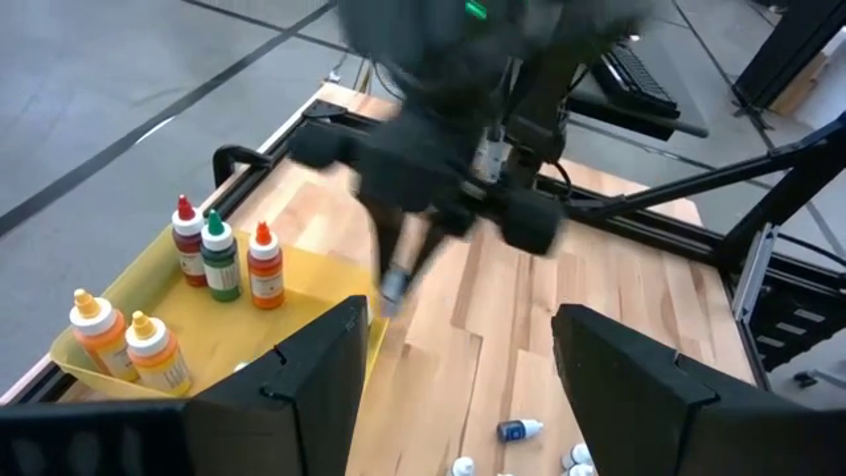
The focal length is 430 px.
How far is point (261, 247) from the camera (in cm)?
41.6
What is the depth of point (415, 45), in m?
0.185
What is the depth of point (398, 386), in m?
0.450
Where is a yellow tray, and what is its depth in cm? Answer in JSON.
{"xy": [228, 332], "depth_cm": 45.1}
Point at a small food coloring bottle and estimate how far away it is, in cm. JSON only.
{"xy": [98, 321], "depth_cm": 32.7}
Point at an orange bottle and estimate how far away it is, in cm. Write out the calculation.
Position in the image: (266, 251)
Edge pixels: (249, 265), (282, 264)
Size in pixels = √((282 - 249)² + (265 - 264)²) = 33 px
Real size ≈ 3.2 cm
Distance from the camera = focal length × real size / size in pixels = 430 × 3.2 / 33 = 41.7 cm
